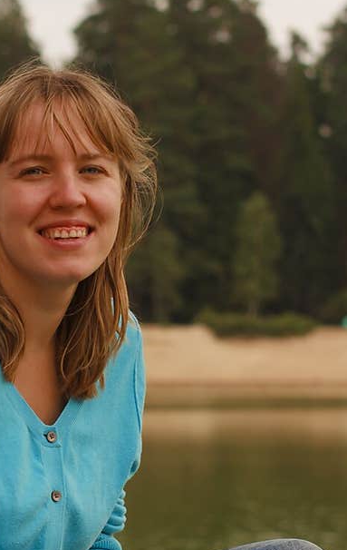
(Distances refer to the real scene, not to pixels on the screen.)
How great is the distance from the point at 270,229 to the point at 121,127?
38.0m

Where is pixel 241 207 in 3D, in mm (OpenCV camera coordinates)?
(2025, -2012, 42194)

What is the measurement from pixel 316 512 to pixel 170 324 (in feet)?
92.4

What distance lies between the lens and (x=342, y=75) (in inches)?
1844

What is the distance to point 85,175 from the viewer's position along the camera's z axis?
93.7 inches

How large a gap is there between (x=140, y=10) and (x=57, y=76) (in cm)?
3948

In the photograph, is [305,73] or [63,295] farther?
[305,73]

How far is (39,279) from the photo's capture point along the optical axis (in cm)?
239

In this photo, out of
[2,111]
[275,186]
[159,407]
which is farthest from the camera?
[275,186]

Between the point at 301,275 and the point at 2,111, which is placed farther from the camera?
the point at 301,275

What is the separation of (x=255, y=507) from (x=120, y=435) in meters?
9.73

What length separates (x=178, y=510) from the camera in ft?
39.1

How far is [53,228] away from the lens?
235cm

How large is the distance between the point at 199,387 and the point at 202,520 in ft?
82.1

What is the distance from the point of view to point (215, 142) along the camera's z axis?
143 feet

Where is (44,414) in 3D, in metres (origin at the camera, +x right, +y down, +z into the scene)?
(-0.22, 0.24, 2.43)

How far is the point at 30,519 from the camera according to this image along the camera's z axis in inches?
90.0

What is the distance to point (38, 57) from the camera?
286 centimetres

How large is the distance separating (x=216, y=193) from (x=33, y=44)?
26.1 feet

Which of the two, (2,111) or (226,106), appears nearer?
(2,111)

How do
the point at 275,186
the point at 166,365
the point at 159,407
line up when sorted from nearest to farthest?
the point at 159,407 < the point at 166,365 < the point at 275,186

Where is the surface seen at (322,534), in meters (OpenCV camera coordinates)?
(1.15, 2.00, 10.79)

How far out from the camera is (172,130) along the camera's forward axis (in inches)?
1609
